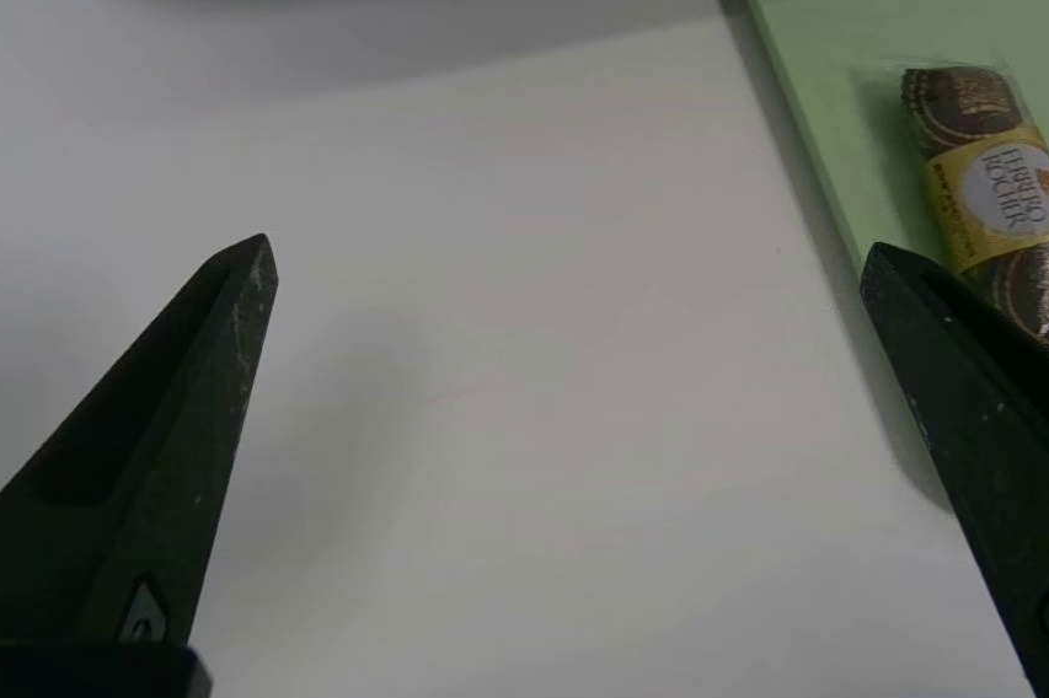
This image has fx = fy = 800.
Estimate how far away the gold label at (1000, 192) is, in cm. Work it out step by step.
Real size ≈ 4.2 cm
Opposite edges: (984, 139), (1019, 250)
Size in the image = √((1019 − 984)² + (250 − 139)²) = 116 px
Distance from the camera = focal length × real size ÷ size in the image = 800 × 4.2 ÷ 116 = 29.0 cm
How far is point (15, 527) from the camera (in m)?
0.071
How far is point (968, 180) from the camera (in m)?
0.280
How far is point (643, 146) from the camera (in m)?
0.312
